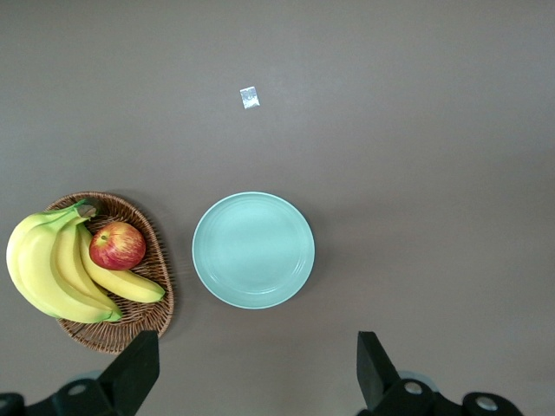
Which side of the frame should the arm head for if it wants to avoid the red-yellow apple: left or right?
Right.

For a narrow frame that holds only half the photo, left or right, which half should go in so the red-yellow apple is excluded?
Right.

